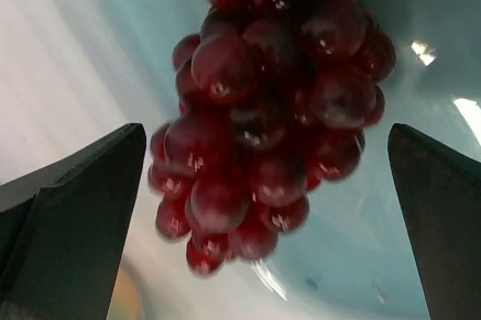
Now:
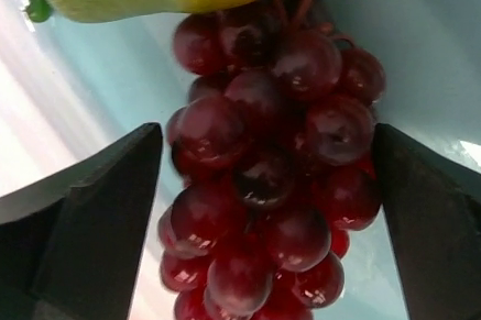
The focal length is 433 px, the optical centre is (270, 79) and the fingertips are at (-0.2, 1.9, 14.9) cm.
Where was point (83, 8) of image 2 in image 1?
out of view
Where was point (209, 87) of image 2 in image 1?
[227, 23]
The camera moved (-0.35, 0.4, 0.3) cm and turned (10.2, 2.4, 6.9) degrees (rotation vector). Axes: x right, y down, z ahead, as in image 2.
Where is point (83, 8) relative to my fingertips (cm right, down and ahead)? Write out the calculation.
In image 1: out of view, so can't triangulate
Estimated depth ≈ 13.5 cm
Right of the camera = (x - centre x) · depth / focal length = (83 - 270) · 13.5 / 433 = -5.8 cm
Down from the camera = (y - centre y) · depth / focal length = (8 - 79) · 13.5 / 433 = -2.2 cm
Offset = (right, down, depth) - fingertips = (-5.8, -2.2, 13.5) - (-0.2, 1.9, 14.9) = (-5.6, -4.1, -1.4) cm
Between the fingers? no
